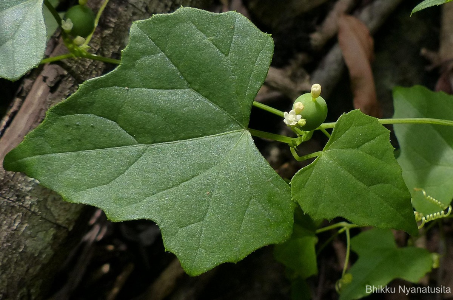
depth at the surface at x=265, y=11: 0.205 meters.
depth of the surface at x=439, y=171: 0.151 meters.
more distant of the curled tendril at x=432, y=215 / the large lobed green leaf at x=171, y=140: The curled tendril.
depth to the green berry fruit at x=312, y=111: 0.116 meters.
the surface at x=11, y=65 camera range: 0.121 meters.
